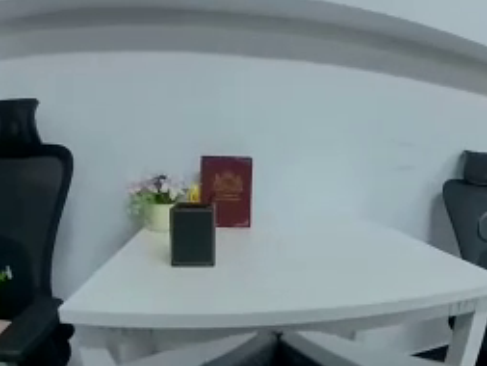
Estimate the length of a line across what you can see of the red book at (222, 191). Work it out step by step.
Actual span ≈ 14.9 cm
Endpoints: (203, 191), (251, 191)
Apparent span = 251 - 203 = 48 px
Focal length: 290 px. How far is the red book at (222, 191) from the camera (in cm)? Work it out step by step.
Depth = focal length · actual span / apparent span = 290 · 14.9 / 48 = 90.0 cm
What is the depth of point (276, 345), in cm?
10.0
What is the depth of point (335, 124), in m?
1.023
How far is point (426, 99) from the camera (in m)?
1.088
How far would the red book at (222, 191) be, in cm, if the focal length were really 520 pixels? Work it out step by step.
Depth = focal length · actual span / apparent span = 520 · 14.9 / 48 = 161.4 cm
